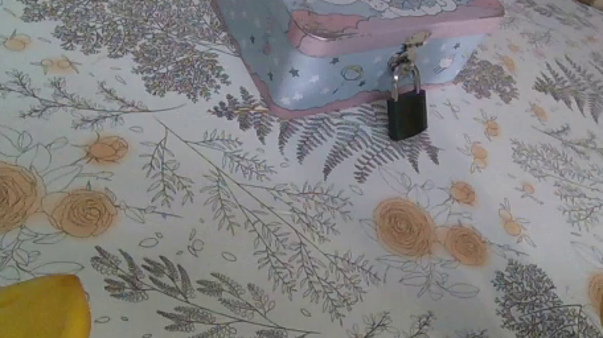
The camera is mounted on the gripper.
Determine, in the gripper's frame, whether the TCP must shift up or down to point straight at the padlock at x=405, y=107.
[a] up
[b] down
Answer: [b] down
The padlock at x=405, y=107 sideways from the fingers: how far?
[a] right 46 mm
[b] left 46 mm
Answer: [a] right 46 mm
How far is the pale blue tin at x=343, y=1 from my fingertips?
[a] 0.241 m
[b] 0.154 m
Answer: [a] 0.241 m
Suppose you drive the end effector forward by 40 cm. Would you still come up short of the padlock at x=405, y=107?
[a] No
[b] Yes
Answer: [a] No
